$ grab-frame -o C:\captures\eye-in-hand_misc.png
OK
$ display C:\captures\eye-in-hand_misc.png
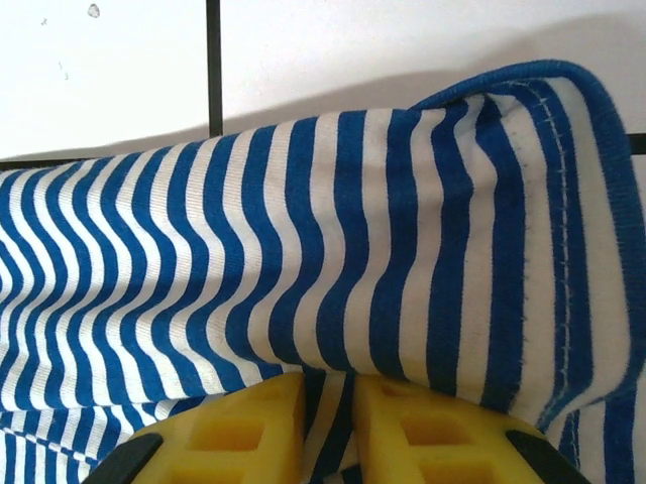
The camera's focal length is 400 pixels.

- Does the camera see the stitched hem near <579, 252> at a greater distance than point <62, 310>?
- no
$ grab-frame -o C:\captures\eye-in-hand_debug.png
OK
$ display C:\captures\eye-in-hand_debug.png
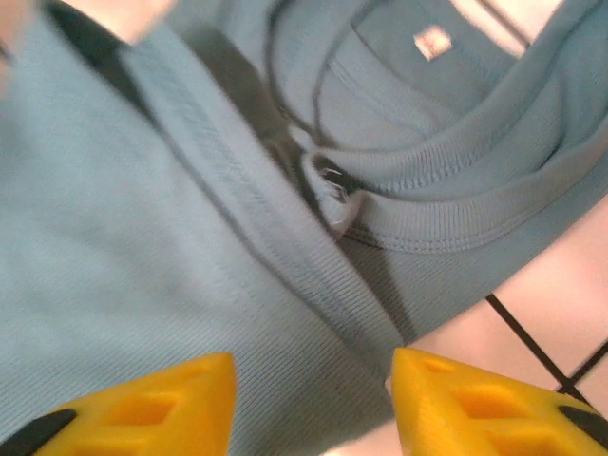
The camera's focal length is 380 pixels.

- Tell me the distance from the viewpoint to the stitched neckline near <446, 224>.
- 15.9 cm
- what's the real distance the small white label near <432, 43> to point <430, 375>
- 16.2 cm
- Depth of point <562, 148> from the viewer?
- 16.8 cm
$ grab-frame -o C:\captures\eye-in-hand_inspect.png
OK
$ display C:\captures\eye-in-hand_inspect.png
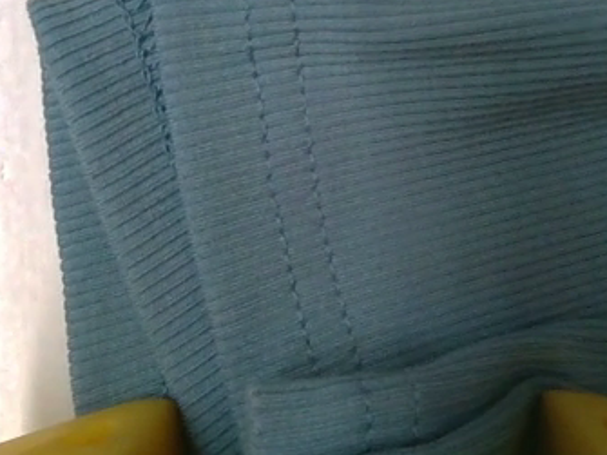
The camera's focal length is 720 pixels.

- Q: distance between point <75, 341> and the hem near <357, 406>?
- 3.8 cm
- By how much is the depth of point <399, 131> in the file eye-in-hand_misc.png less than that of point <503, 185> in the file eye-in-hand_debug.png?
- 8.2 cm
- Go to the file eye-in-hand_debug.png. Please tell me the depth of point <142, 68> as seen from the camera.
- 13.6 cm
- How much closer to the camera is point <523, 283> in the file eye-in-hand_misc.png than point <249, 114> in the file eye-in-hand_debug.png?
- 9.8 cm
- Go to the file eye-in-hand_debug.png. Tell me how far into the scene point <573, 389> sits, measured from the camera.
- 14.6 cm
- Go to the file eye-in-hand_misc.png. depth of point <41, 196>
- 10.6 cm
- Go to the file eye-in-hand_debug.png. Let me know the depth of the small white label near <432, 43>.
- 17.8 cm
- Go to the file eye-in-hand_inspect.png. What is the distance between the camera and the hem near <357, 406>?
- 8.2 cm
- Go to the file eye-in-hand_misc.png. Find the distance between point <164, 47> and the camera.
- 10.3 cm
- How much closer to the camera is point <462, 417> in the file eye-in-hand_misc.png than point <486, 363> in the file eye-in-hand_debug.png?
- 7.9 cm
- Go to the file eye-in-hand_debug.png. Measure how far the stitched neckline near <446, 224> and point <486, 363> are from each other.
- 5.7 cm
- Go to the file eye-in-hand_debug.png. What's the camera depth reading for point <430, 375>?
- 7.4 cm
